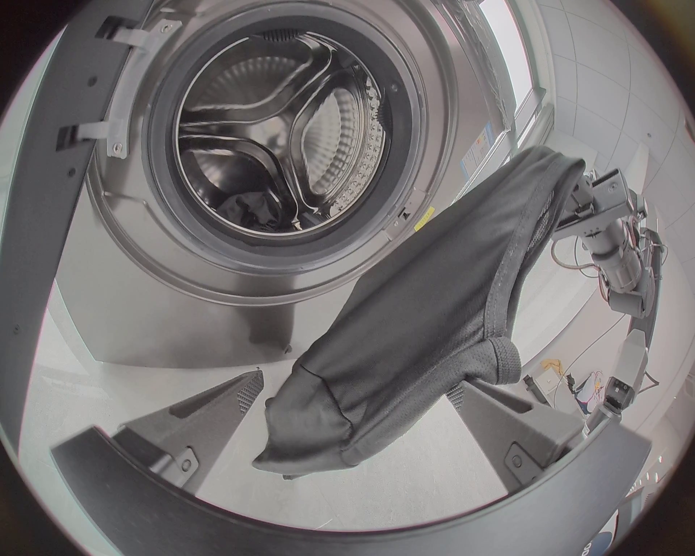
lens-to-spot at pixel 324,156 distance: 45.4cm
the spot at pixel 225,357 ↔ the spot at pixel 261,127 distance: 49.7cm
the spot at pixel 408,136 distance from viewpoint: 20.8cm
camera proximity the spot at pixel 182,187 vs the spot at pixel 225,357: the spot at pixel 182,187
